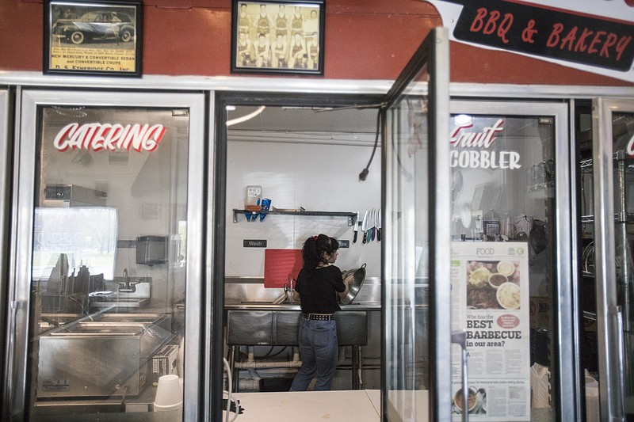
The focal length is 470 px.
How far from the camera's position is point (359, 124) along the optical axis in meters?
5.50

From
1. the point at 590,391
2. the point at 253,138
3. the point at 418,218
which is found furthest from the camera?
the point at 253,138

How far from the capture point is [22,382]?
2.01 metres

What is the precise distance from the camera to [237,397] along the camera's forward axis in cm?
262

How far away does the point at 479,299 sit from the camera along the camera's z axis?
6.85 ft

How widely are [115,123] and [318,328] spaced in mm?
2798

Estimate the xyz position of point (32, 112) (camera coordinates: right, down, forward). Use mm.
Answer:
(-1237, -430, 2049)

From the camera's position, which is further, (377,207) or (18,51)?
(377,207)

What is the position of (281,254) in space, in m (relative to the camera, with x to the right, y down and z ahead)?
(-0.43, 0.53, 5.75)

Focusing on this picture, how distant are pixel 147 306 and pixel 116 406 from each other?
0.45m

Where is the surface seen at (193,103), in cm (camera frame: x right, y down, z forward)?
(-54, -47, 206)

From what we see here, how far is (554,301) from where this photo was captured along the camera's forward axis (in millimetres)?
2078

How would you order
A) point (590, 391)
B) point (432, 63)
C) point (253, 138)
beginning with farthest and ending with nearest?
point (253, 138)
point (590, 391)
point (432, 63)

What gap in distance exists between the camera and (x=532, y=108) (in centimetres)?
214

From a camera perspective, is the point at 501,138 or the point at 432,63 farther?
the point at 501,138

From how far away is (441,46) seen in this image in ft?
4.63

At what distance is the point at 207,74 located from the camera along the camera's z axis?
210cm

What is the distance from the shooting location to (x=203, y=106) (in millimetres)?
2066

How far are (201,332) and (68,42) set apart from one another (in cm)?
140

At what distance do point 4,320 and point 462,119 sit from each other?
7.16 ft

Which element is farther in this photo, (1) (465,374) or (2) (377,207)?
(2) (377,207)

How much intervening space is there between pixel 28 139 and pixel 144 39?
0.66 metres

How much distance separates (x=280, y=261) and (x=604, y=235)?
4.10 metres
